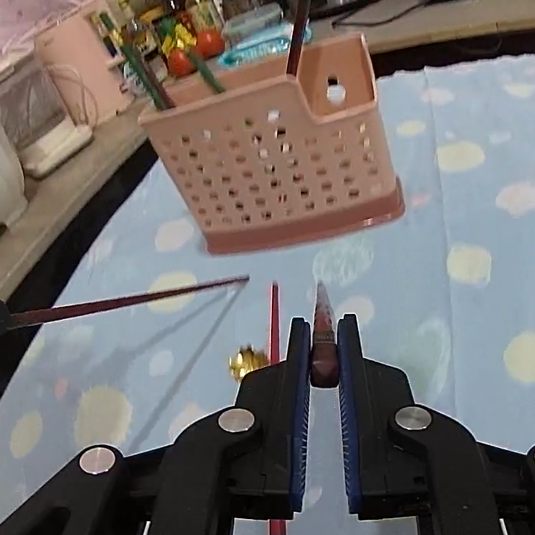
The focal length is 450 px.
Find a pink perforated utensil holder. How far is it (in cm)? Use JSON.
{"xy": [280, 161], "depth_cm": 34.4}
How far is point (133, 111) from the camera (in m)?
0.801
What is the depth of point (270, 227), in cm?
38.6
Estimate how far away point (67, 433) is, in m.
0.285
